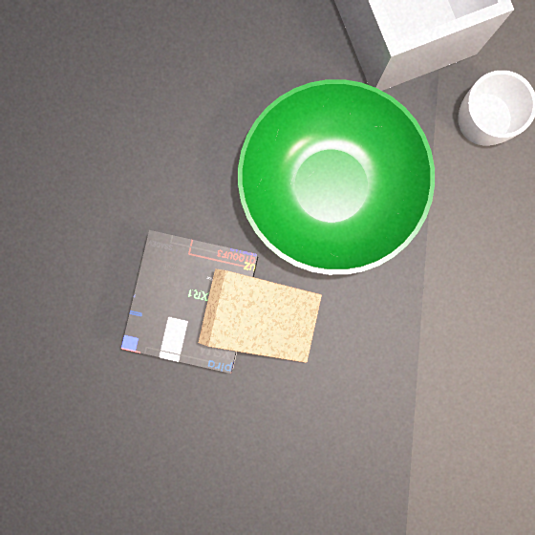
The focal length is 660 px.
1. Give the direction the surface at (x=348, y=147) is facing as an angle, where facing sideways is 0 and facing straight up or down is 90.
About 87 degrees.
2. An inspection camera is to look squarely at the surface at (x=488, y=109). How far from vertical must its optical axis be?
About 0 degrees.
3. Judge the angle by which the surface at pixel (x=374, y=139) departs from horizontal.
About 40 degrees.
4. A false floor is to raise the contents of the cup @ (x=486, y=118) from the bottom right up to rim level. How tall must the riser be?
About 0.036 m.
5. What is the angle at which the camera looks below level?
About 87 degrees.
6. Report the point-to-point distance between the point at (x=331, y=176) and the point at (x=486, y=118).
About 0.126 m.
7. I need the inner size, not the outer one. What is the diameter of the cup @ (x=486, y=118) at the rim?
About 0.043 m.
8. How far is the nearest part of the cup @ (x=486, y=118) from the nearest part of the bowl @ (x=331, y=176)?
About 0.037 m.
